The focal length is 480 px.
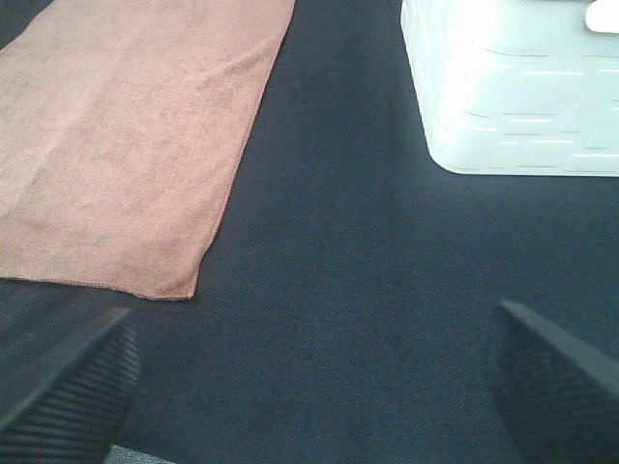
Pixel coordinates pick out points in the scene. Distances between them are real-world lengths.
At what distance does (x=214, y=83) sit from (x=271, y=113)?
0.282 feet

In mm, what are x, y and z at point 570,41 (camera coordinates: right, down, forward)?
(190, -127, 357)

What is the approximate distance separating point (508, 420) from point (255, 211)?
1.147 feet

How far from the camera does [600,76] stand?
38.2 cm

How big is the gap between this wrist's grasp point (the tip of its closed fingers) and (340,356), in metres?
0.25

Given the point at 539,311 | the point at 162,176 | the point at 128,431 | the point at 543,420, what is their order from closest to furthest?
the point at 543,420 → the point at 128,431 → the point at 539,311 → the point at 162,176

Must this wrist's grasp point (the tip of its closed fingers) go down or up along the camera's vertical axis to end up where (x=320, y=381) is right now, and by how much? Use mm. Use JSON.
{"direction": "down", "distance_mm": 88}

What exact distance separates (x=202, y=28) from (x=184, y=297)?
39.9cm

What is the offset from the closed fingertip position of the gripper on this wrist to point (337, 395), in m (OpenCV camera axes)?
(0.019, 0.096, 0.221)

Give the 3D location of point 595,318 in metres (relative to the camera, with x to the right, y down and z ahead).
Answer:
(0.224, 0.081, 0.383)

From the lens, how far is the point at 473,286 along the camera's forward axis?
15.72 inches

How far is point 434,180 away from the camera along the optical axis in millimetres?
474

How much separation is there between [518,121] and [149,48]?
17.27 inches

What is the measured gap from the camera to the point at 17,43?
603mm

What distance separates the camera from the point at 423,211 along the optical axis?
448 mm

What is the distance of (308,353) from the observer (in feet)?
1.18

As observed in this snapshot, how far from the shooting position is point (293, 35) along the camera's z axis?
2.068 feet

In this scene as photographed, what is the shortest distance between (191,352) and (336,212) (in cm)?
17.5

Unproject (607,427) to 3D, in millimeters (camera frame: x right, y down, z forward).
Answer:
(48, 34, 78)

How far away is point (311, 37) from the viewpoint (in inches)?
24.72

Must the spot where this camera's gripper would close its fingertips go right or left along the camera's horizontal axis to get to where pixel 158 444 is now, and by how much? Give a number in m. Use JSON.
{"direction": "left", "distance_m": 0.099}

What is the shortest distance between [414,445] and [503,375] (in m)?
0.24

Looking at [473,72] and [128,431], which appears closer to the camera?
[128,431]

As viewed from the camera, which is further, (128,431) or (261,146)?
(261,146)

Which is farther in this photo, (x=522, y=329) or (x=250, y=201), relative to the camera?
(x=250, y=201)

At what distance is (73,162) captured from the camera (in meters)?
0.48

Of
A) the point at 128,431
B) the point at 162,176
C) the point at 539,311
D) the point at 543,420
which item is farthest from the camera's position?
the point at 162,176
